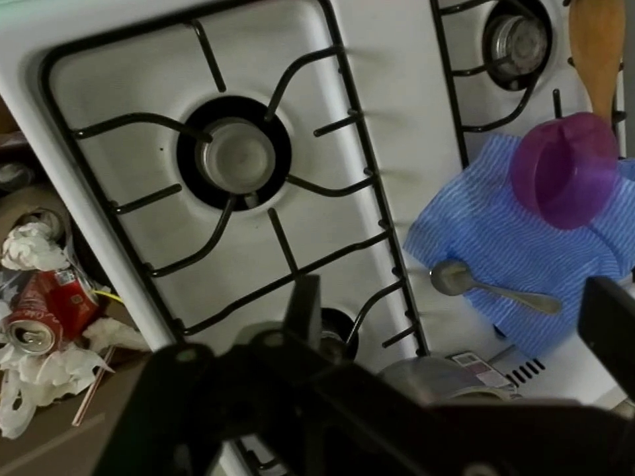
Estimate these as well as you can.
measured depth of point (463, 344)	0.58 metres
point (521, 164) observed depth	0.48 metres
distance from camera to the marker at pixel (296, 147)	marker not found
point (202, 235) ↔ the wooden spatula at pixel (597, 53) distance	0.44 metres
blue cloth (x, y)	(512, 244)
